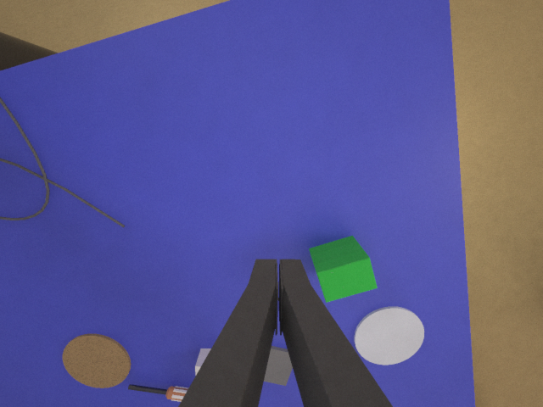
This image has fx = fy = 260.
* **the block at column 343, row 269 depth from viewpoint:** 28.9 cm
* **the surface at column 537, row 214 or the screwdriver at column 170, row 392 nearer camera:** The screwdriver at column 170, row 392
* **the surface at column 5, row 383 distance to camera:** 41.4 cm
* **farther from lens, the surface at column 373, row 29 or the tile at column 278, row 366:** The tile at column 278, row 366
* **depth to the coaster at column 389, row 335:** 38.5 cm
